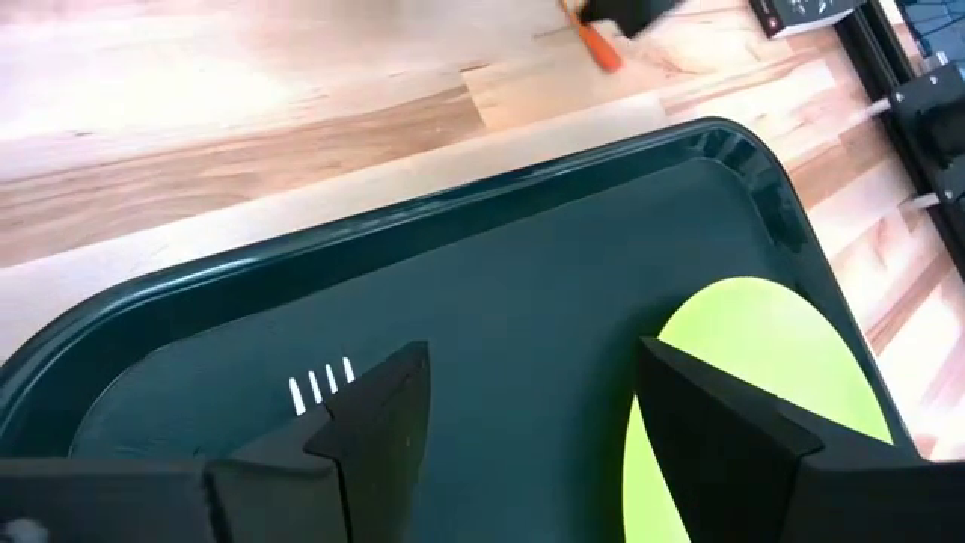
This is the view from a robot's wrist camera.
The distance from the fingertips to the tray at (573, 287) is 15.9cm.
